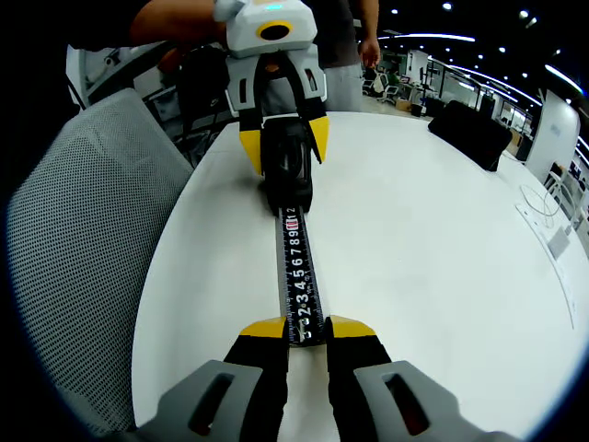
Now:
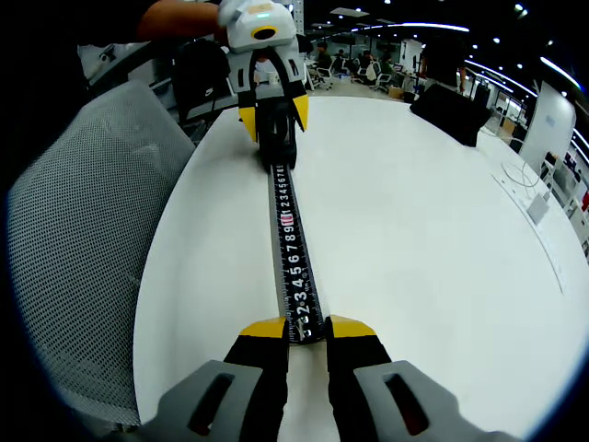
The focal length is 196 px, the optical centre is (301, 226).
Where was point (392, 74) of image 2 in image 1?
[399, 86]
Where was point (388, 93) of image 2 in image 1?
[395, 105]
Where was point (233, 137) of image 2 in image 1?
[236, 159]
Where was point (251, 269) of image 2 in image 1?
hidden
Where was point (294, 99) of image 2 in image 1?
[311, 122]
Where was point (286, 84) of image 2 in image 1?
[301, 101]
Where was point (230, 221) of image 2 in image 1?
[232, 282]
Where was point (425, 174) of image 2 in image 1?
[455, 213]
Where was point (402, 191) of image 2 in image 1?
[435, 239]
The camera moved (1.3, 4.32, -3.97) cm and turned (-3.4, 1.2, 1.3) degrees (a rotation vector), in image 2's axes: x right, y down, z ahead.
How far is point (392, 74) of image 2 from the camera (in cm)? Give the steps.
Same point in image 1: (399, 86)
Lens distortion: too large to triangulate
Estimated depth: about 328.1 cm
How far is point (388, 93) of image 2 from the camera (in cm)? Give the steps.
Same point in image 1: (395, 105)
Lens distortion: too large to triangulate
Estimated depth: about 335.8 cm
